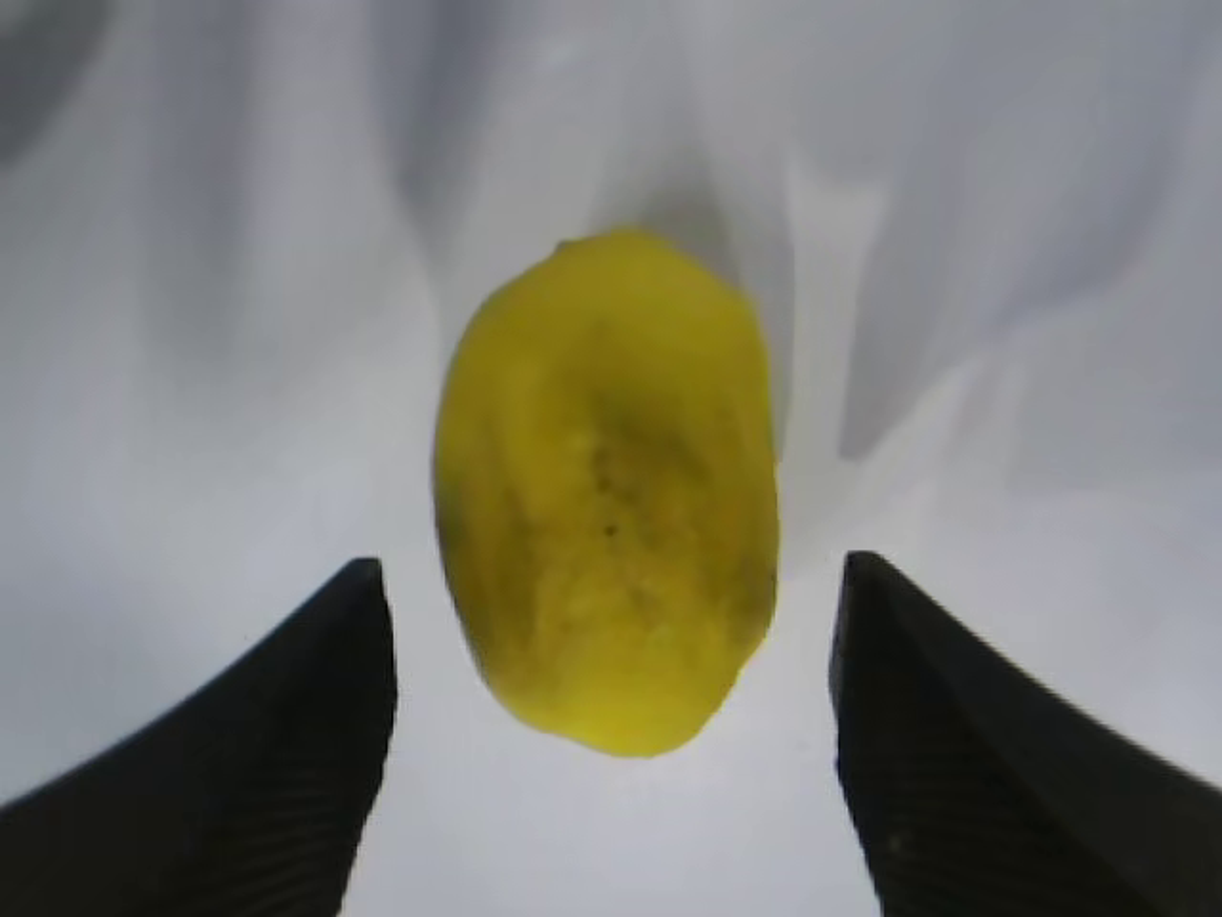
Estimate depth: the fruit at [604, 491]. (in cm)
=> 10.9
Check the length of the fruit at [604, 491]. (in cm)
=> 6.9
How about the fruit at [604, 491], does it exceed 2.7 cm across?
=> yes
